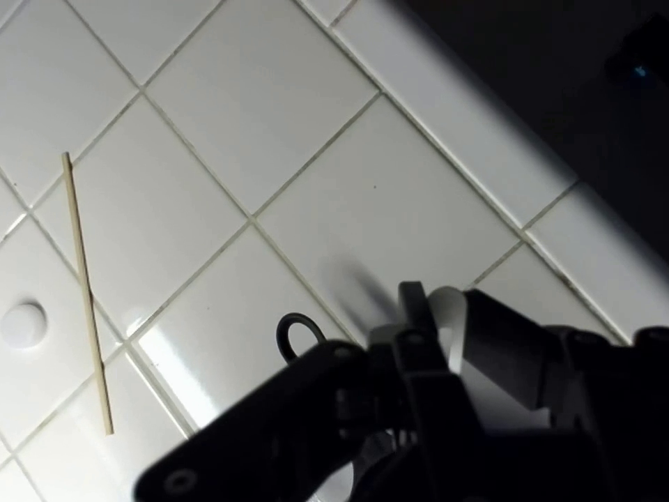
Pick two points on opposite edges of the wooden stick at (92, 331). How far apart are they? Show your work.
True span ≈ 18.3 cm
Endpoints: (64, 152), (109, 434)
Span in pixels = √((109 − 64)² + (434 − 152)²) = 286 px
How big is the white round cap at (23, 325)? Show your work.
True span ≈ 3.0 cm
Endpoints: (23, 303), (23, 348)
Span in pixels = 348 − 303 = 45 px
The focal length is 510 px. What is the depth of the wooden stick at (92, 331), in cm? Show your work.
Depth = focal length × true span ÷ span in pixels = 510 × 18.3 ÷ 286 = 32.6 cm
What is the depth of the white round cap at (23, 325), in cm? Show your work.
Depth = focal length × true span ÷ span in pixels = 510 × 3.0 ÷ 45 = 34.0 cm
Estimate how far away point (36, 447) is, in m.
0.33
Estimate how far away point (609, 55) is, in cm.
109.3
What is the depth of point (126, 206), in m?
0.32
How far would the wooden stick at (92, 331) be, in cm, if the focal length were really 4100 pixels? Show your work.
Depth = focal length × true span ÷ span in pixels = 4100 × 18.3 ÷ 286 = 262.3 cm
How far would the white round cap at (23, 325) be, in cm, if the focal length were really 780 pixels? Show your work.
Depth = focal length × true span ÷ span in pixels = 780 × 3.0 ÷ 45 = 52.0 cm
